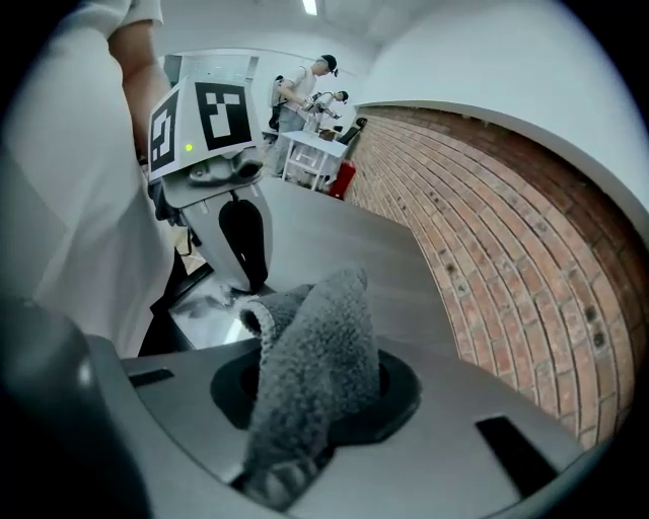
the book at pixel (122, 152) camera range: No book visible
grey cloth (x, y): (314, 345)
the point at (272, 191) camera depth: 56.0 cm
